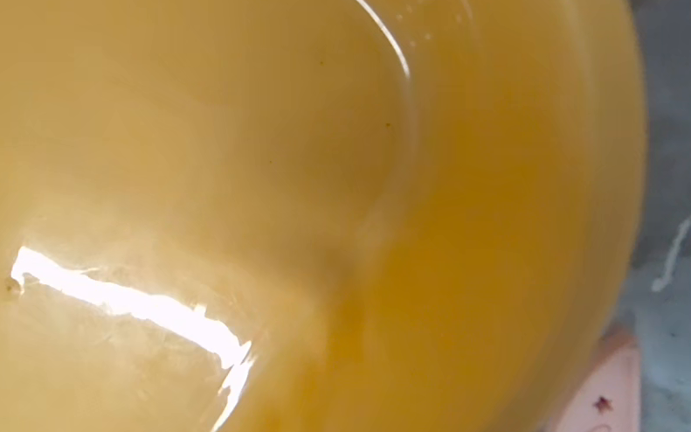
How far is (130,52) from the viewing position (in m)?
0.125

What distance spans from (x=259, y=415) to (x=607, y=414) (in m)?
0.079

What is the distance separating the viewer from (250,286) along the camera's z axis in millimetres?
139

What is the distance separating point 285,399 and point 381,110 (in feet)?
0.219

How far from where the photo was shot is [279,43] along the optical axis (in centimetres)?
12.6

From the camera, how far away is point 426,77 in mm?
127

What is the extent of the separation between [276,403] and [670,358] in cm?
8.8

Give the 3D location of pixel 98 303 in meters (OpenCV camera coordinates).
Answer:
(-0.063, 0.021, 0.139)

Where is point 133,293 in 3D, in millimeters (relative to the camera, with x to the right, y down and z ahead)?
(-53, 18, 139)

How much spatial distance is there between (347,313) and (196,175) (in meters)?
0.045

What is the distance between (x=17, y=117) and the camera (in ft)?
0.419

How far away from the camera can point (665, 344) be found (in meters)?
0.146

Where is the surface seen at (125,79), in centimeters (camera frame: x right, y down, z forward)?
(-5.0, -2.9, 12.6)

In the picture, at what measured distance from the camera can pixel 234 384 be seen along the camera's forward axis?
144mm

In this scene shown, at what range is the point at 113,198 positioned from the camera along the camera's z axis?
0.133 metres

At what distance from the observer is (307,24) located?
12.5 cm

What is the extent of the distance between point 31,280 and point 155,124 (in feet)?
0.167
